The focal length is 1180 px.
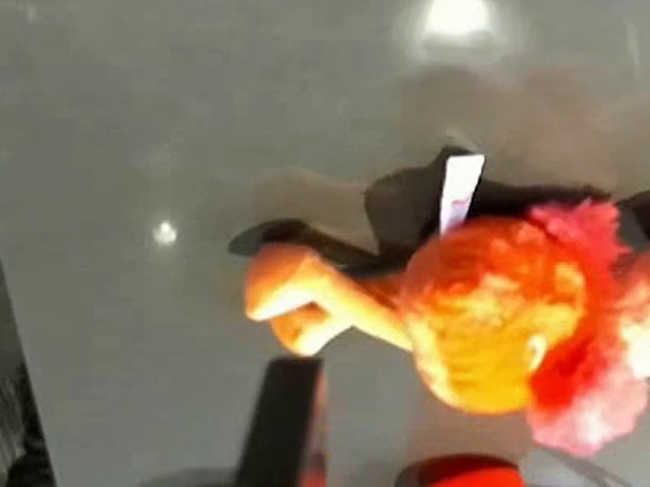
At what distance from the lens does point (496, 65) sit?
389 millimetres

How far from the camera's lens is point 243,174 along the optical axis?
1.447 ft

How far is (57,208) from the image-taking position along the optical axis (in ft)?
1.517

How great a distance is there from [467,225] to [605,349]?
70mm

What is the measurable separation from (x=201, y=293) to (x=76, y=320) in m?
0.061

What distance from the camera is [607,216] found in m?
0.443

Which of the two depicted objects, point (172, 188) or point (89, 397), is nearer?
point (172, 188)

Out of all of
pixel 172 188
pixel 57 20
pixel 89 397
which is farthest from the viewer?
pixel 89 397

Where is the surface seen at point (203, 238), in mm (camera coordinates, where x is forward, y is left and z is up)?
(478, 48, 2)

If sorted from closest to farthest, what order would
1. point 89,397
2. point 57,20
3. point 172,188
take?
1. point 57,20
2. point 172,188
3. point 89,397

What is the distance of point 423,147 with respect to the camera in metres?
0.426

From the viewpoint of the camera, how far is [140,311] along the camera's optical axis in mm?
528

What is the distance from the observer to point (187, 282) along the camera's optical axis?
19.95 inches

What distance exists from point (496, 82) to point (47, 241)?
0.195 metres

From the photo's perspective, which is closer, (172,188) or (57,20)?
(57,20)

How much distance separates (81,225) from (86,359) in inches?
4.49

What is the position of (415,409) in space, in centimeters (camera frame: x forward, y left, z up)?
(61.3, -4.8, -8.7)

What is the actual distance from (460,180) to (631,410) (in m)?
0.109

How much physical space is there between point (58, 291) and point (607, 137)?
0.240 meters

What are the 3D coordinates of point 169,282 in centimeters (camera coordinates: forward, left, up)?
(50.7, 6.5, -1.7)

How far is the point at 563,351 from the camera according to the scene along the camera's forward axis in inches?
16.87

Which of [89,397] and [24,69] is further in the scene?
[89,397]

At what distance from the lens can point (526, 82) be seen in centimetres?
39.7
